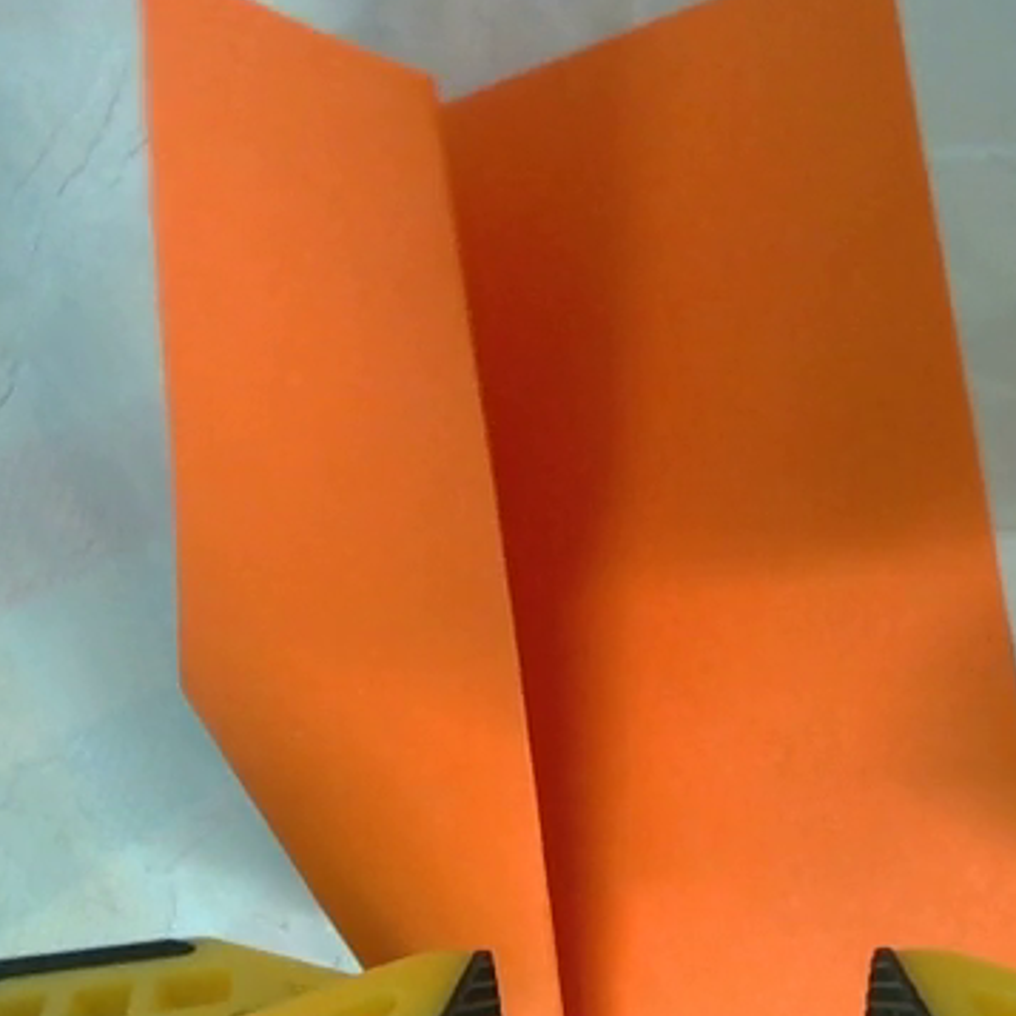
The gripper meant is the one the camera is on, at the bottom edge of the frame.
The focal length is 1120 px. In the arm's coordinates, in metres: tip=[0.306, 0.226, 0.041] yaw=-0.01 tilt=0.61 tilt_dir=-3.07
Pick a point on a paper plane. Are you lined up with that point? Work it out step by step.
Paper plane: pixel (704, 553)
Where the gripper would land if it went straight down: (846, 810)
Offset right in the picture: about -0.016 m
Offset up in the picture: about 0.025 m
Picture right, in the arm's axes = (cos(yaw), sin(yaw)) = (cos(-0.01), sin(-0.01)) = (1.000, -0.010)
Picture up, in the arm's axes = (-sin(yaw), cos(yaw)) = (0.010, 1.000)
Move = offset right * picture right + offset up * picture up = -0.016 * (1.000, -0.010) + 0.025 * (0.010, 1.000) = (-0.016, 0.025) m
Target = tip + move = (0.306, 0.226) + (-0.016, 0.025) = (0.290, 0.251) m
Length of the move = sqrt((-0.016)^2 + 0.025^2) = 0.030 m
Lined up (within 0.02 m)? 0.030 >= 0.02, so no
